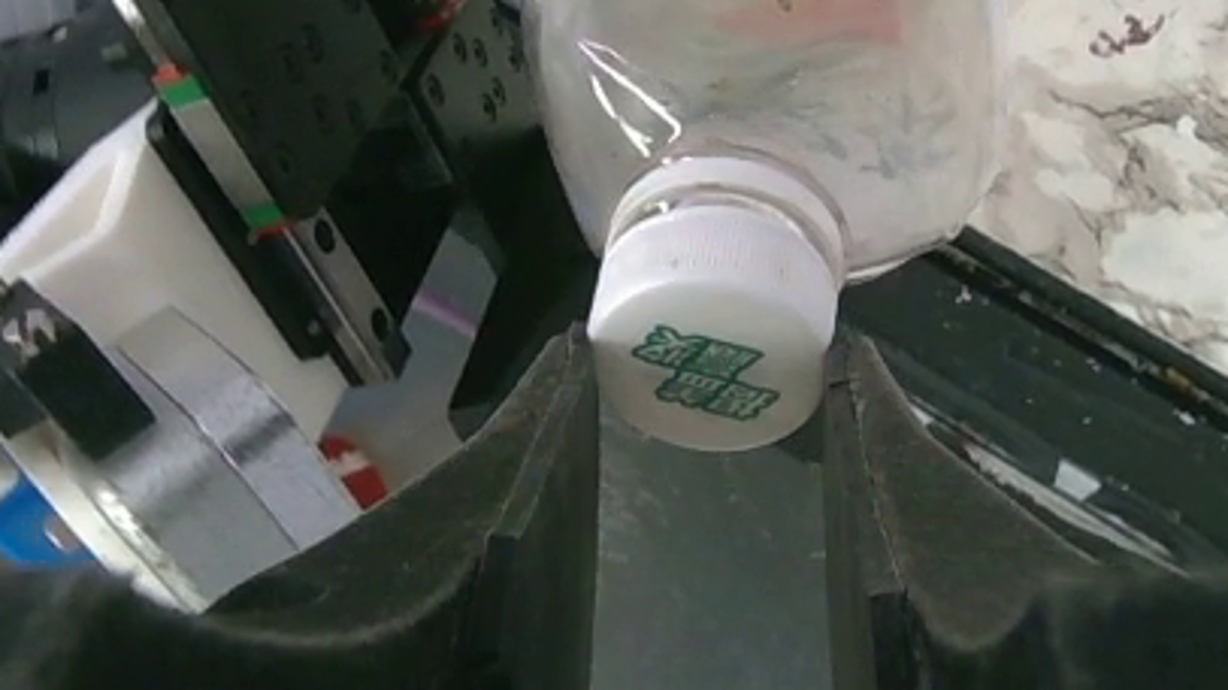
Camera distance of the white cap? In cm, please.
13.8 cm.
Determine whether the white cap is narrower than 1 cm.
No.
